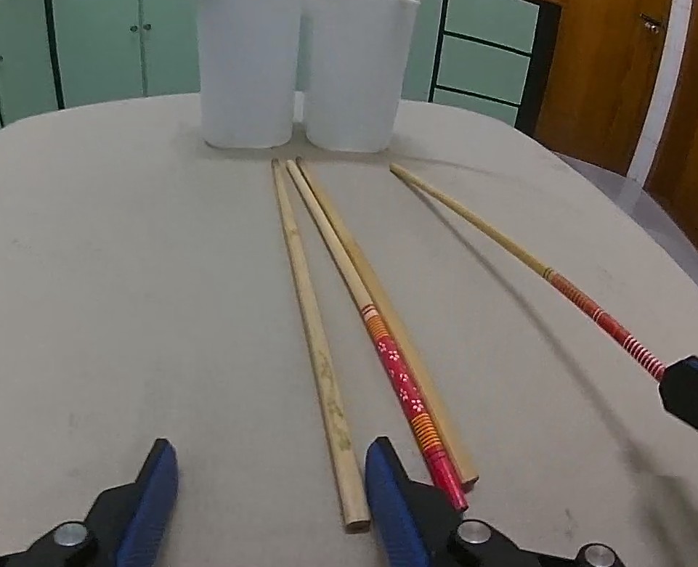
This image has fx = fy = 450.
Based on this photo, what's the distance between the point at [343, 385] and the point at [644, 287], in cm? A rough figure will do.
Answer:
22 centimeters
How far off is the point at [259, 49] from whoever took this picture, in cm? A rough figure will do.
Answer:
26 centimeters
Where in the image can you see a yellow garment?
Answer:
I'd need a view that shows the yellow garment, and this one doesn't.
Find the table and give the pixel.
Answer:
[17, 311]
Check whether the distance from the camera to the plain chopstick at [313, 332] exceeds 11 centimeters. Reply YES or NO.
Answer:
YES
